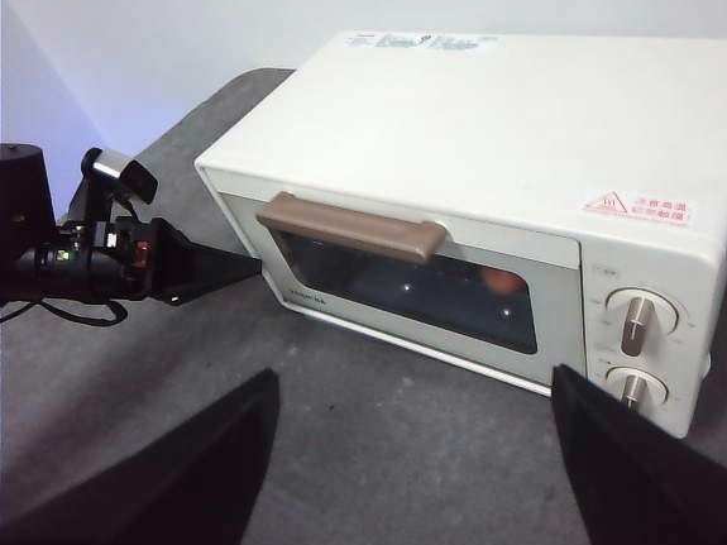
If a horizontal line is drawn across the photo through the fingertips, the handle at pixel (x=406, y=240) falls above it.
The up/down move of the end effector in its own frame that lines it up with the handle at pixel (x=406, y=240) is 4.4 centimeters down.
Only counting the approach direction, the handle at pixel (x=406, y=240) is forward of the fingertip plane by 20.9 centimeters.
